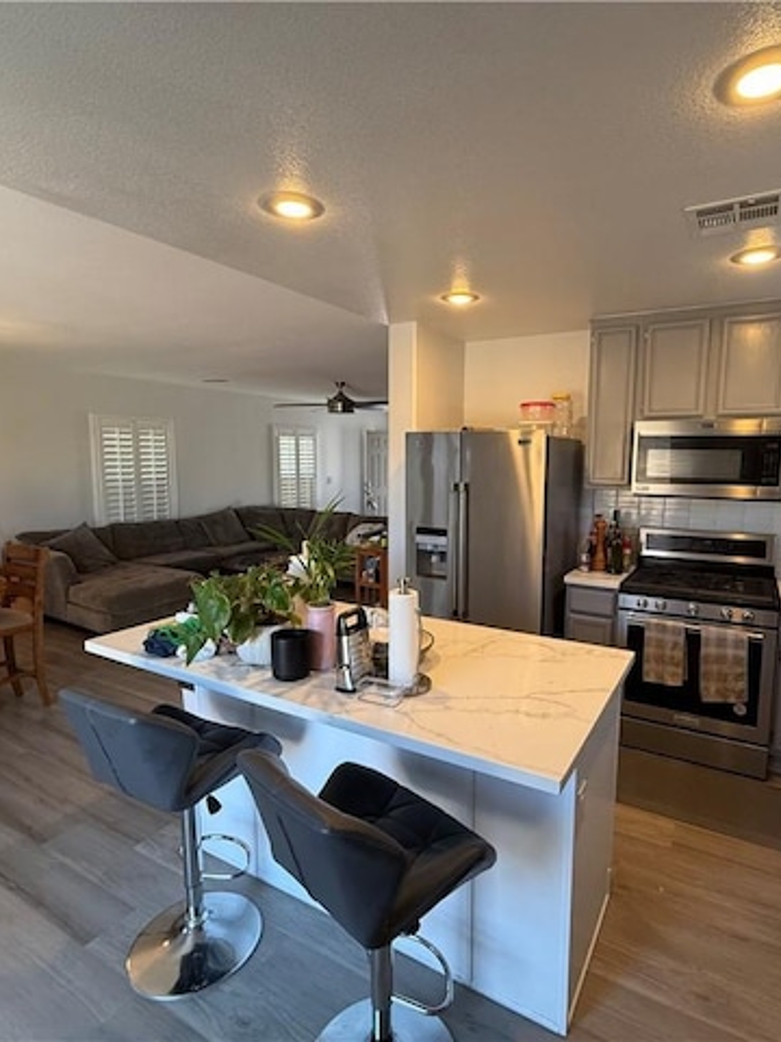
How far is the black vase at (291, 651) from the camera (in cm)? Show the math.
Edges: (291, 627), (291, 682)
Physical span ≈ 15.9 cm
Span in the image = 682 - 627 = 55 px
Focal length ≈ 560 px
Depth = focal length * physical span / span in the image = 560 * 15.9 / 55 = 161.9 cm
